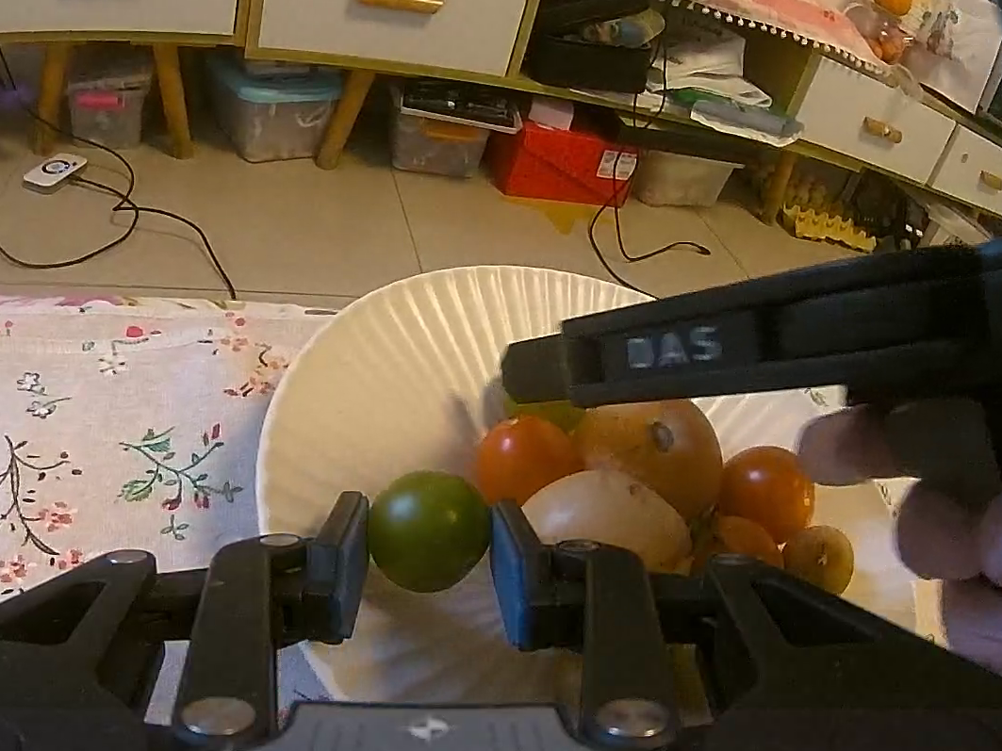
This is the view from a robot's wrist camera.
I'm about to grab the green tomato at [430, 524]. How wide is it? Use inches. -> 1.0
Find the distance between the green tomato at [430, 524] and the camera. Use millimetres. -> 141
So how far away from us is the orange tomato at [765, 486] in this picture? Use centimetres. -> 19.7
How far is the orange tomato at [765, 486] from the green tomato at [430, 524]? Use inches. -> 4.7
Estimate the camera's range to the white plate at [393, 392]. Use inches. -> 8.4
